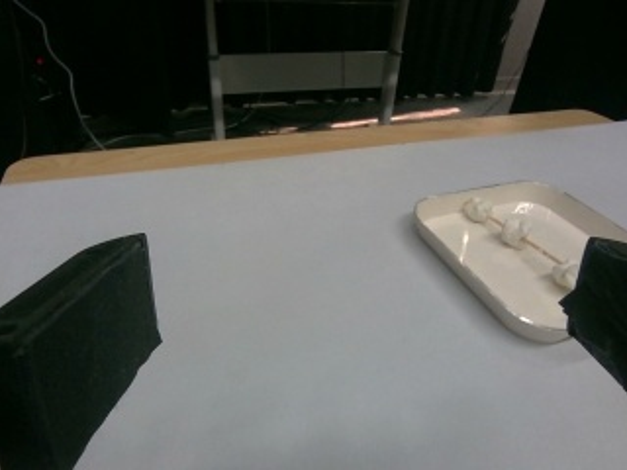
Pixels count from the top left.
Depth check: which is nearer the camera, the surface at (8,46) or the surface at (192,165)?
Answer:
The surface at (192,165) is nearer the lens.
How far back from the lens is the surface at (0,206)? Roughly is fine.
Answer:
The camera is 34 centimetres from the surface at (0,206).
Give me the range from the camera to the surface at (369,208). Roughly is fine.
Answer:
It's about 37 centimetres away.
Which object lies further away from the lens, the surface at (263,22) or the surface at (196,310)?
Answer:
The farther one is the surface at (263,22).
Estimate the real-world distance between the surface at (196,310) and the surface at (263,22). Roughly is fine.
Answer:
Roughly 188 centimetres.
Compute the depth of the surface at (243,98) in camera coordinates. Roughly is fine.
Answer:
215 centimetres.
